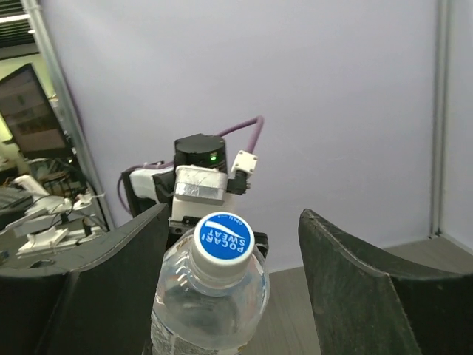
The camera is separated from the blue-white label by 13.6 cm.
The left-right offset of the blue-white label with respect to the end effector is 0.3 cm to the left.
